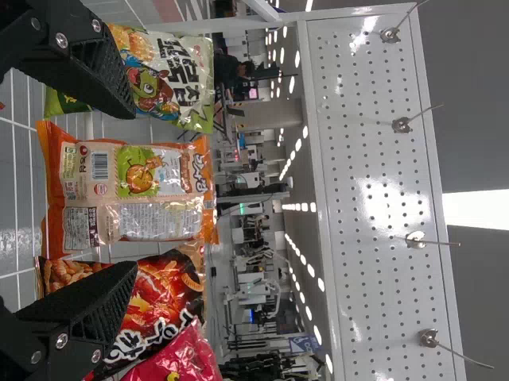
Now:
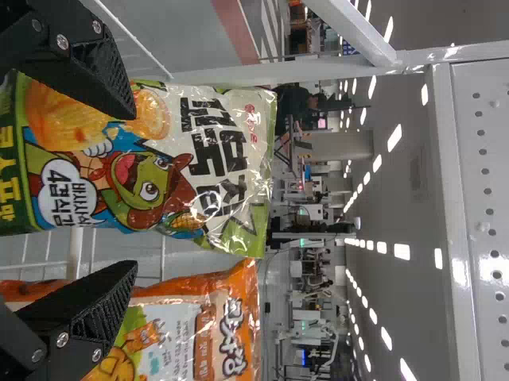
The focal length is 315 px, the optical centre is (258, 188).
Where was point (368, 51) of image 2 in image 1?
[262, 13]
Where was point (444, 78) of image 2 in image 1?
[303, 29]
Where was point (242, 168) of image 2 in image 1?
[196, 81]
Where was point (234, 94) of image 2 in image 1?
[186, 39]
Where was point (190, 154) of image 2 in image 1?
[167, 70]
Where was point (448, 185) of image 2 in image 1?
[307, 85]
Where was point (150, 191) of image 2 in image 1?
[149, 88]
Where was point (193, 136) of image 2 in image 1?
[167, 60]
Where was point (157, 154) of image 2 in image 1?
[149, 69]
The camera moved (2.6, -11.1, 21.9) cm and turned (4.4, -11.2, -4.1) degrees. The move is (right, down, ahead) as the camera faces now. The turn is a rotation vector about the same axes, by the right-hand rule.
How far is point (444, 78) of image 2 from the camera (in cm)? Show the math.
In image 1: (303, 29)
Lens distortion: small
Without the rotation = (303, 29) rotated by (-4.4, 11.2, 4.1) degrees = (377, 57)
Shift in x = 377 − 444 = -67 px
Pixels from centre = 377 − 258 = 119 px
Depth = (focal length × move right − pixels from centre × move ahead) ÷ shift = (315 × 2.6 − 119 × 21.9) ÷ (-67) = (819 − 2606.1) ÷ (-67) = -1787.1 ÷ (-67) = 26.7 cm
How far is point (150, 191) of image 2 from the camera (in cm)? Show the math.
In image 1: (149, 88)
Lens distortion: small
Without the rotation = (149, 88) rotated by (-4.4, 11.2, 4.1) degrees = (222, 113)
Shift in y = 113 − 191 = -78 px
Pixels from centre = 113 − 188 = -75 px
Depth = (focal length × move down − pixels from centre × move ahead) ÷ shift = (315 × (-11.1) − (-75) × 21.9) ÷ (-78) = (-3496.5 − (-1642.5)) ÷ (-78) = -1854 ÷ (-78) = 23.8 cm
